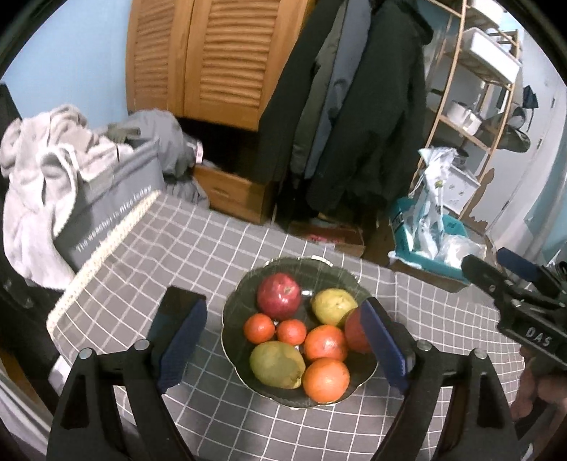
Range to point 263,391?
22.3 cm
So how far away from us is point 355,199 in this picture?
70.3 cm
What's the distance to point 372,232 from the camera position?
78.6 cm
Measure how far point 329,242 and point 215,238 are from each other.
45.4 cm
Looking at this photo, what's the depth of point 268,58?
50.6 cm
